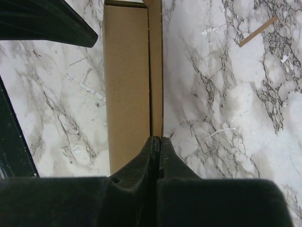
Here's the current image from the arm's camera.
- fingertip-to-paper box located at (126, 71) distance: 5.6 cm.
